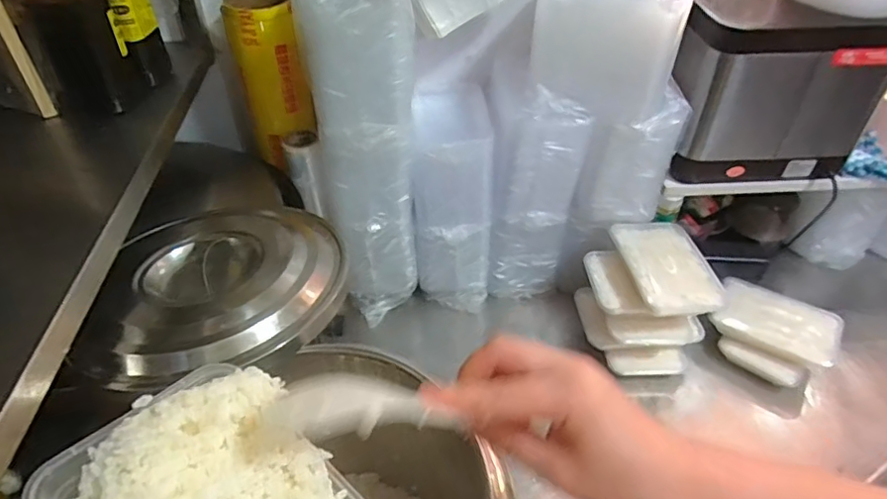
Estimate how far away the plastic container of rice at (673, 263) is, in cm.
77.6
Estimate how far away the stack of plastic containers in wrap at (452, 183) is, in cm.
89.1
